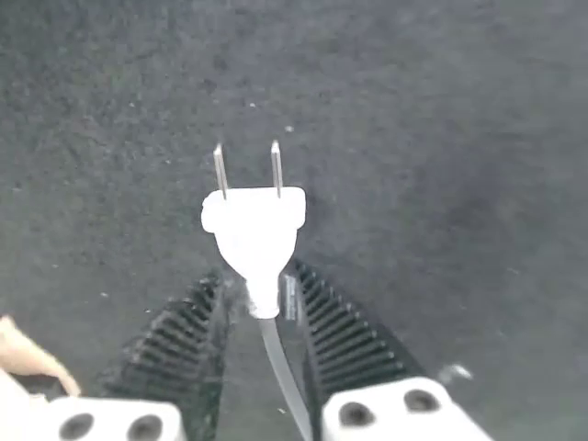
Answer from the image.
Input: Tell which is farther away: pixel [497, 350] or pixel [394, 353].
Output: pixel [497, 350]
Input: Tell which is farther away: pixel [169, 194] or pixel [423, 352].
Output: pixel [423, 352]
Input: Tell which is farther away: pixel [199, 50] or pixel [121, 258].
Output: pixel [121, 258]
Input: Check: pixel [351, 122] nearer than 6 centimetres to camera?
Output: no
